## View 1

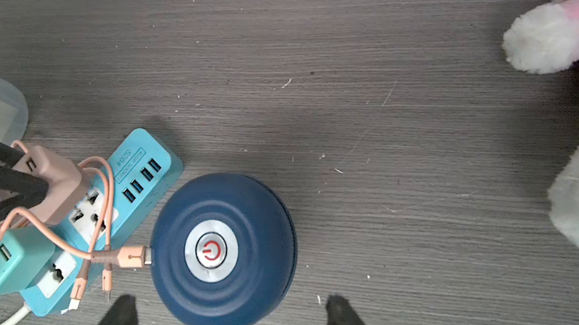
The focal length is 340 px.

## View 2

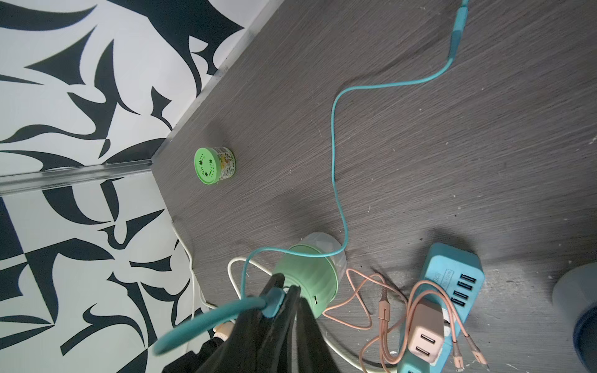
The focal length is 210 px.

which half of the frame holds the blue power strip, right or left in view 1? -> Left.
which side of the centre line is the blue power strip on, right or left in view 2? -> Right.
